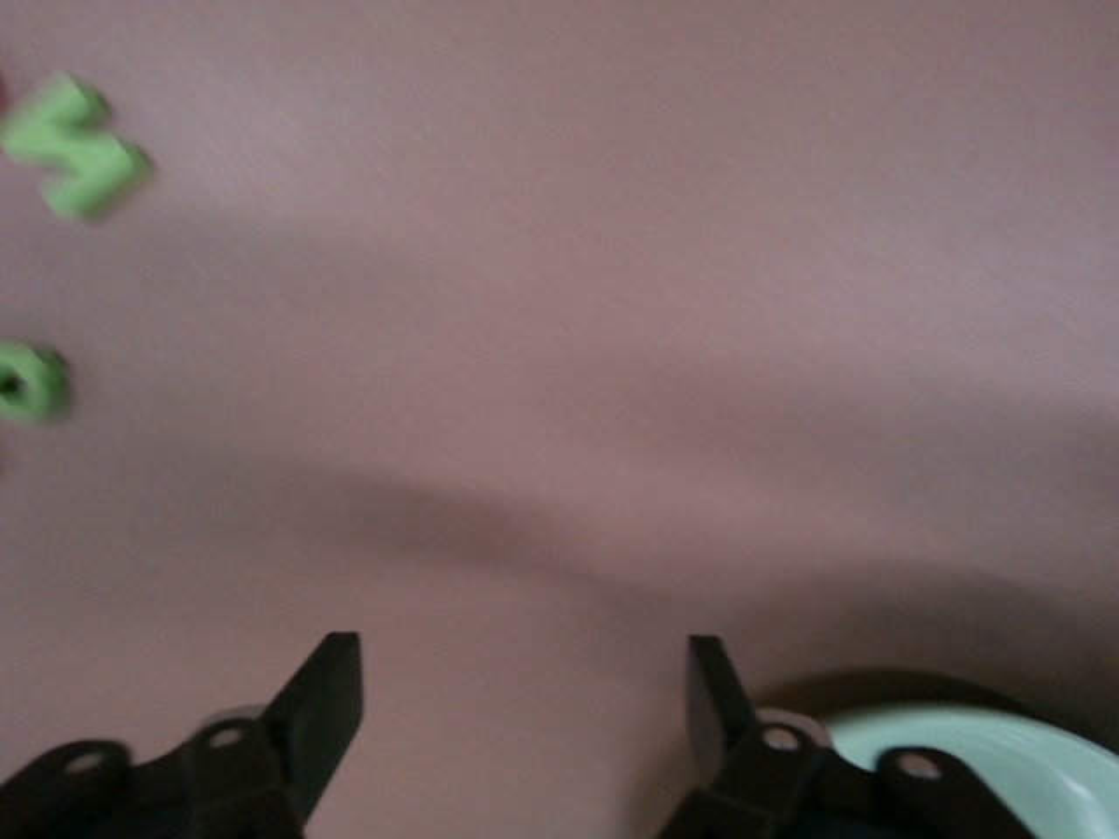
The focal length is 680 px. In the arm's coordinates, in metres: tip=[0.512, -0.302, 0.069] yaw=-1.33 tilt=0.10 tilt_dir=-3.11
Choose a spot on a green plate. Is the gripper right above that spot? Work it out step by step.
Green plate: pixel (1058, 782)
Going straight down, the gripper lands at: (540, 564)
Gap right in the image ≈ 0.186 m
Gap up in the image ≈ -0.083 m
Image right, in the arm's axes = (cos(yaw), sin(yaw)) = (cos(-1.33), sin(-1.33)) = (0.238, -0.971)
Image up, in the arm's axes = (-sin(yaw), cos(yaw)) = (0.971, 0.238)
Move = gap right × image right + gap up × image up = 0.186 × (0.238, -0.971) + (-0.083) × (0.971, 0.238) = (-0.036, -0.200) m
Goal = tip + move = (0.512, -0.302) + (-0.036, -0.200) = (0.476, -0.502) m
Length of the move = √((-0.036)² + (-0.200)²) = 0.203 m
Lined up (within 0.02 m)? 0.203 ≥ 0.02, so no
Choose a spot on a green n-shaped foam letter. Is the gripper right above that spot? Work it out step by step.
Green n-shaped foam letter: pixel (53, 131)
Going straight down, the gripper lands at: (540, 564)
Gap right in the image ≈ -0.144 m
Gap up in the image ≈ 0.146 m
Image right, in the arm's axes = (cos(yaw), sin(yaw)) = (cos(-1.33), sin(-1.33)) = (0.238, -0.971)
Image up, in the arm's axes = (-sin(yaw), cos(yaw)) = (0.971, 0.238)
Move = gap right × image right + gap up × image up = -0.144 × (0.238, -0.971) + 0.146 × (0.971, 0.238) = (0.107, 0.175) m
Goal = tip + move = (0.512, -0.302) + (0.107, 0.175) = (0.619, -0.127) m
Length of the move = √(0.107² + 0.175²) = 0.205 m
Lined up (within 0.02 m)? 0.205 ≥ 0.02, so no
